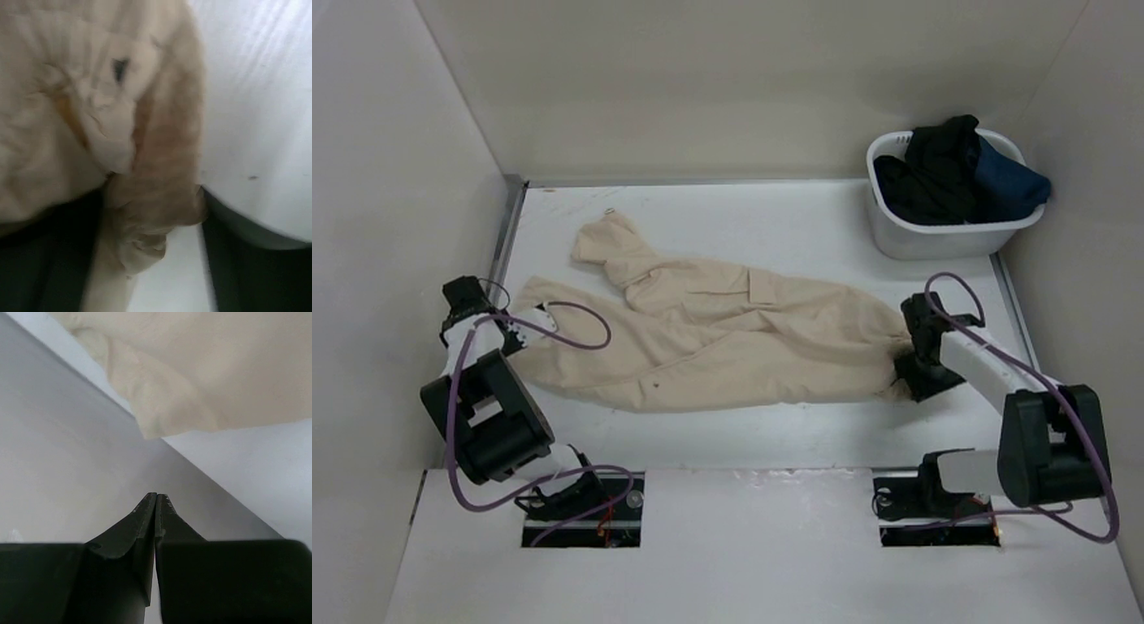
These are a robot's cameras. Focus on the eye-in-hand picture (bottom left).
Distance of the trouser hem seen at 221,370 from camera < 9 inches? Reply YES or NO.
YES
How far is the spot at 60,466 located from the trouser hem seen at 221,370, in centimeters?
It comes to 14.9 centimeters.
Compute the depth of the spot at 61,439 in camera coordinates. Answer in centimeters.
Its depth is about 21.9 centimeters.
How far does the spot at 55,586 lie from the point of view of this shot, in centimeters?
Somewhere near 3.0 centimeters.
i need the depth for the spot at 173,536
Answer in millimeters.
The camera is 82 millimeters from the spot at 173,536.
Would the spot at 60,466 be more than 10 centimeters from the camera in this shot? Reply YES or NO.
YES
